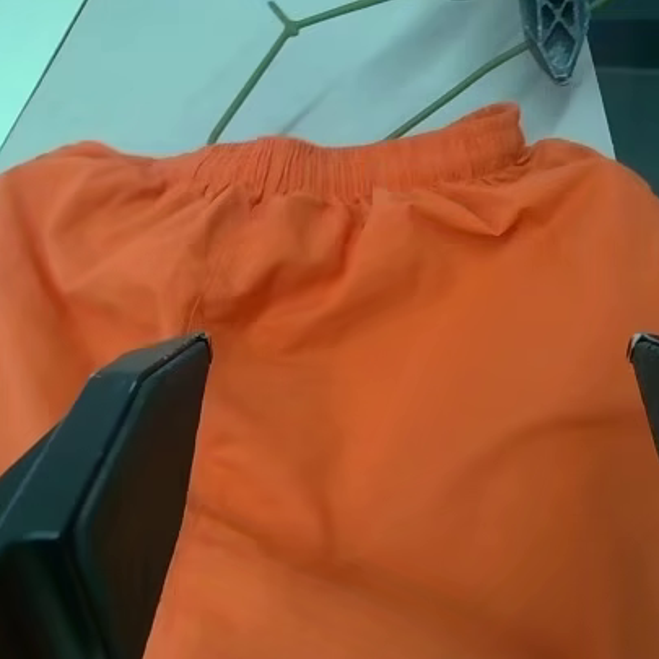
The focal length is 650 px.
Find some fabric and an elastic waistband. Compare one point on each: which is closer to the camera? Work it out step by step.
Fabric: pixel (428, 484), depth ≈ 20.8 cm
Elastic waistband: pixel (482, 144), depth ≈ 26.7 cm
Comparison: 20.8 < 26.7
Closer: fabric
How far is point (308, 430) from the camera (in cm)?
22.6
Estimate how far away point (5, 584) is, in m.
0.058
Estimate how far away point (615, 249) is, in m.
0.222
